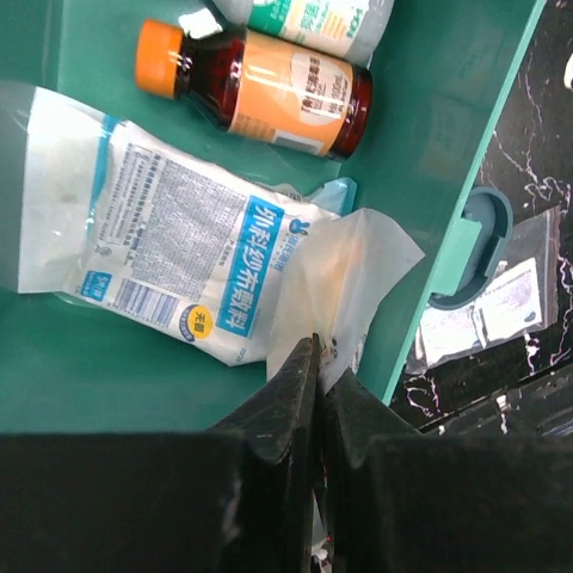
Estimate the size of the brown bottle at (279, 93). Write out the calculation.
Real size ≈ 9.8 cm
Edges: (137, 49), (365, 120)
Size in the image = sqrt((365 - 137)^2 + (120 - 49)^2) = 239 px
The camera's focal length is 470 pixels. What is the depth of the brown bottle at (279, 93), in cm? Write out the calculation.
Depth = focal length * real size / size in the image = 470 * 9.8 / 239 = 19.3 cm
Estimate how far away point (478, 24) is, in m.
0.15
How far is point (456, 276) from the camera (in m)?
0.16
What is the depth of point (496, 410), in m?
0.37
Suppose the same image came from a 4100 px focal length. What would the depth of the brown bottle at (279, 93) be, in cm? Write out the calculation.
Depth = focal length * real size / size in the image = 4100 * 9.8 / 239 = 168.1 cm
